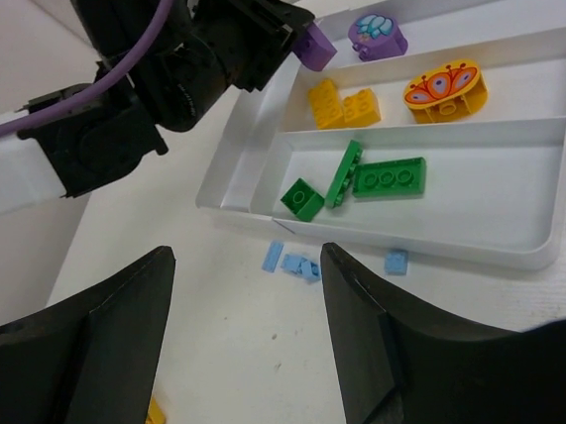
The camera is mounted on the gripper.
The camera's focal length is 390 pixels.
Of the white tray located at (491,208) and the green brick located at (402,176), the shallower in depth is the white tray.
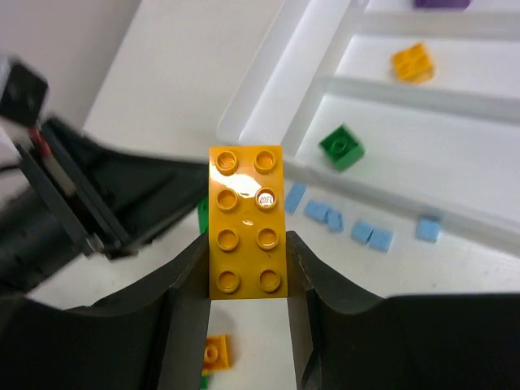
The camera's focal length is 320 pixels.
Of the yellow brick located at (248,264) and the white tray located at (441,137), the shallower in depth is the yellow brick.
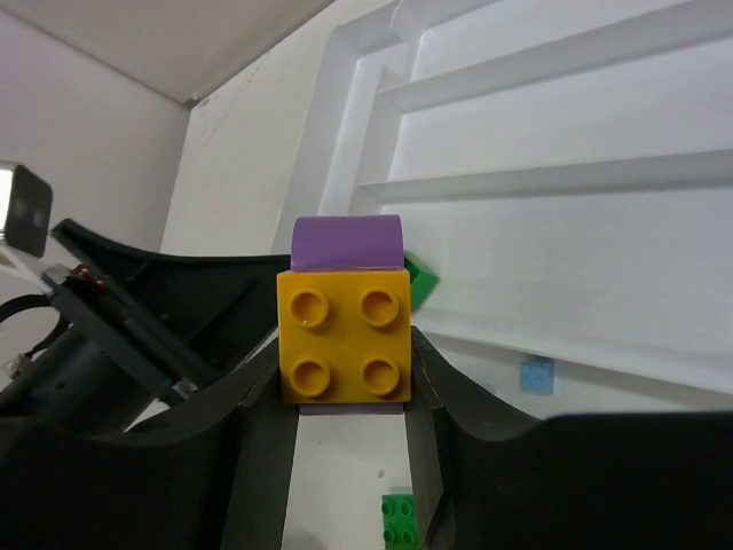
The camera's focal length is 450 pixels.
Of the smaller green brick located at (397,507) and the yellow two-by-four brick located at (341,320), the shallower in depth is the yellow two-by-four brick.
